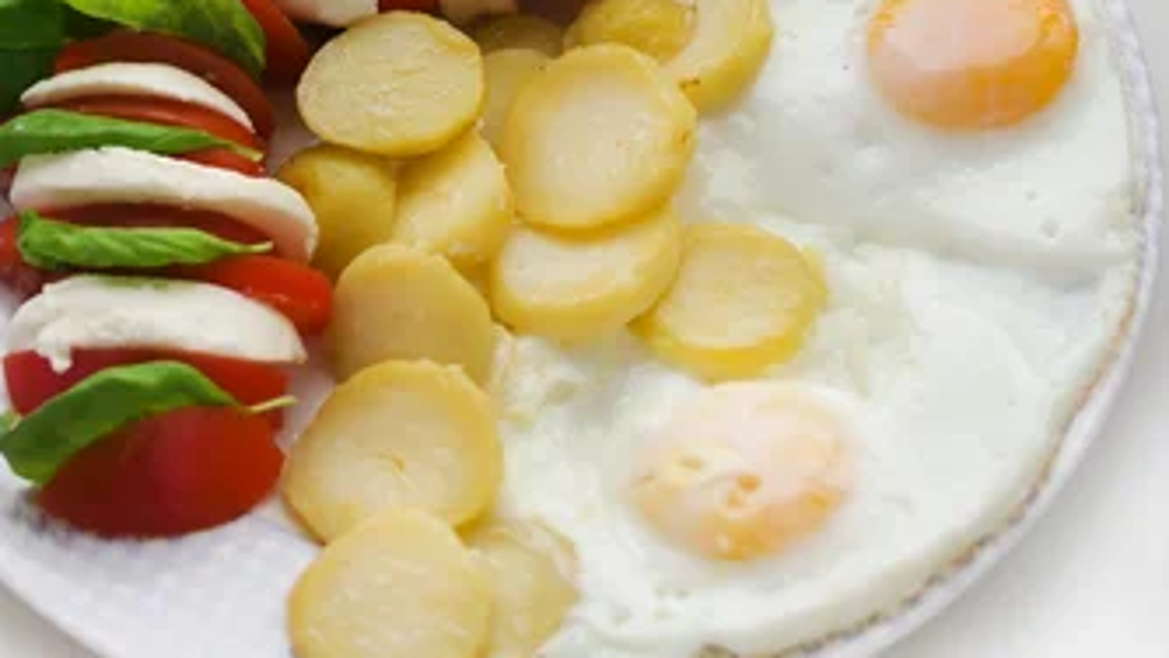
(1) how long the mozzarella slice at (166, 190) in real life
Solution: 5.7 centimetres
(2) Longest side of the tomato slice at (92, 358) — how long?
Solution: 5.3 centimetres
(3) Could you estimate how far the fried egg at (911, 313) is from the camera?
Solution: 71.4 centimetres
